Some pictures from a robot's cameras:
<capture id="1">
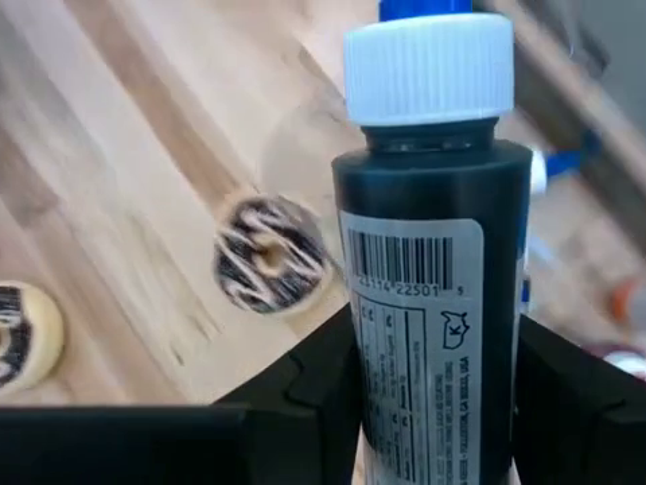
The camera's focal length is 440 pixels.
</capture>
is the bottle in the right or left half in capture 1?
right
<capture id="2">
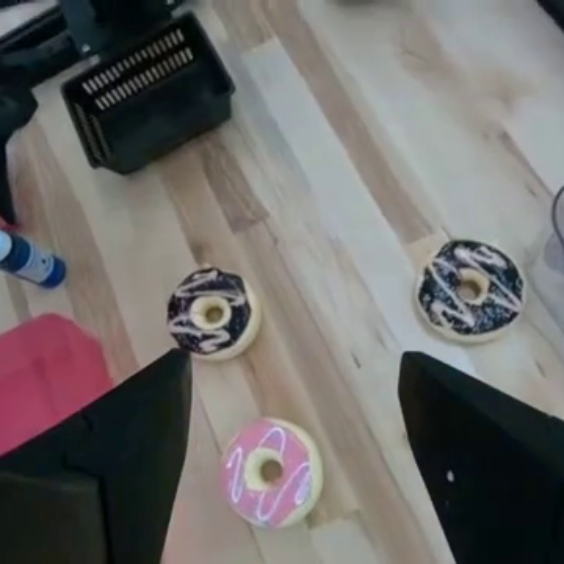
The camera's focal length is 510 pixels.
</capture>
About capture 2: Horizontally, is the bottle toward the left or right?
left
